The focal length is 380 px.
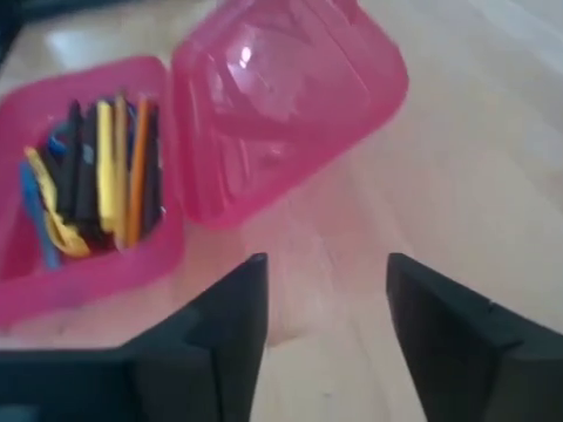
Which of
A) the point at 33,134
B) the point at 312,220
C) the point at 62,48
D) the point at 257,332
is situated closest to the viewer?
the point at 257,332

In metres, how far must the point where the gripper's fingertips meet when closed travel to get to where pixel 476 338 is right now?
0.050

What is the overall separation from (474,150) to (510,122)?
0.142ft

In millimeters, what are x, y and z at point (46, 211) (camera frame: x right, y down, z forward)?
(-153, 0, 253)

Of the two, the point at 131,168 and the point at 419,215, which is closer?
the point at 419,215

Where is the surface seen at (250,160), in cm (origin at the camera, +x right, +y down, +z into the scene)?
(-2.3, -3.8, 28.2)

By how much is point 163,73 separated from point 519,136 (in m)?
0.272

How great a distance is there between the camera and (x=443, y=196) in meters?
0.240

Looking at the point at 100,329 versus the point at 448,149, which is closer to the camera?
the point at 100,329

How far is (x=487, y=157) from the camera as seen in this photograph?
255 mm

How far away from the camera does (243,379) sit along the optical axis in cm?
7.5

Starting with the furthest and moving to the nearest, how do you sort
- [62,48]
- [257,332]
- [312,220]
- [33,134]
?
[62,48] > [33,134] > [312,220] > [257,332]

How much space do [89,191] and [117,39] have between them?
1.051ft

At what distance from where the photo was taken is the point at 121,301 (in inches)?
8.93

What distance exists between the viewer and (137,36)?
0.482m

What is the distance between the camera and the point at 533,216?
219 millimetres

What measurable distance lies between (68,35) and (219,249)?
0.449 meters

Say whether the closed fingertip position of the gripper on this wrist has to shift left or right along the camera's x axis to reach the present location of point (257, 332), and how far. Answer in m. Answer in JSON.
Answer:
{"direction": "left", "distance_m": 0.021}

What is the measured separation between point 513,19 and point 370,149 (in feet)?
0.772

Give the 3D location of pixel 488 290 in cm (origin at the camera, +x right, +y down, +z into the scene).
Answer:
(10.9, 4.2, 19.4)

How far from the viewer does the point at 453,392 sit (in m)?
0.071

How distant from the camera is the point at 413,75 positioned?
1.090 ft

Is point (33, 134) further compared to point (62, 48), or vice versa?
point (62, 48)

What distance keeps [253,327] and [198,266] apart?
0.524ft

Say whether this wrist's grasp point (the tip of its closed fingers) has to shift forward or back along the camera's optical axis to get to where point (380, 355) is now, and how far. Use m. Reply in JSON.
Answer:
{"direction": "forward", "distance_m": 0.073}

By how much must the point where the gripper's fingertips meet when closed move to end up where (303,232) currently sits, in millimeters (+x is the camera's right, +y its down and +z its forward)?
(-1, -5, 131)

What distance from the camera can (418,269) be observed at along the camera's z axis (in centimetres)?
9.1
